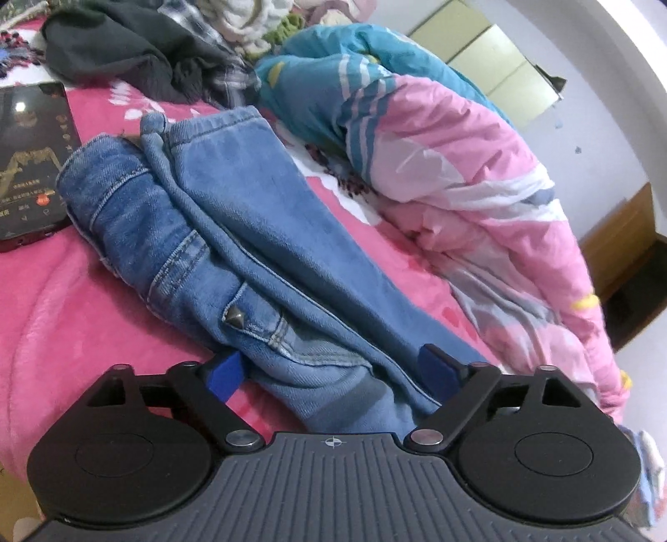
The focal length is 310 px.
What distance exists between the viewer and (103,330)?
0.340 ft

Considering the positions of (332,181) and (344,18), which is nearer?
(332,181)

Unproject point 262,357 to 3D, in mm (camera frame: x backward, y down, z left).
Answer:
(-126, 34, 30)

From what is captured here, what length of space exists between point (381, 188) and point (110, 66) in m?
0.396

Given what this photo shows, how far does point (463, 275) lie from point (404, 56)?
16.52 inches

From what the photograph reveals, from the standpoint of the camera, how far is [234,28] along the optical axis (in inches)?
17.29

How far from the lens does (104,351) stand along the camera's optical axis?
0.326 feet

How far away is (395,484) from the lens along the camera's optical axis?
0.159 ft

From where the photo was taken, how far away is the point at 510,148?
1.285ft

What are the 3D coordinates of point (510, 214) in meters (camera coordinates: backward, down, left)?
(-0.437, -0.097, -0.282)

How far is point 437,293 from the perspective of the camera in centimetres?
46.7

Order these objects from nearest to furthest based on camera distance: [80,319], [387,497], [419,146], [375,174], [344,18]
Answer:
[387,497], [80,319], [419,146], [375,174], [344,18]

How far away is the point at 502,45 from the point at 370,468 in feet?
7.948

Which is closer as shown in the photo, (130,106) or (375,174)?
(130,106)

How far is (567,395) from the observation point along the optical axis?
0.223 ft

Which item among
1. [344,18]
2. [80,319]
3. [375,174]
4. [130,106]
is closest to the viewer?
[80,319]

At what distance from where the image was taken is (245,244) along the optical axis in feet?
0.451

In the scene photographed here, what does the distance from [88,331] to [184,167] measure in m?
0.086

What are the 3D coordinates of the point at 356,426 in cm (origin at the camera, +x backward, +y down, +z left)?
(-13.5, 7.1, -1.0)

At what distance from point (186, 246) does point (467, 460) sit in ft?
0.408

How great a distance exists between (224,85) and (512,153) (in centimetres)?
42.4

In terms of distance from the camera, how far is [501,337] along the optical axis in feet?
1.674

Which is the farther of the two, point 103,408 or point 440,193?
point 440,193
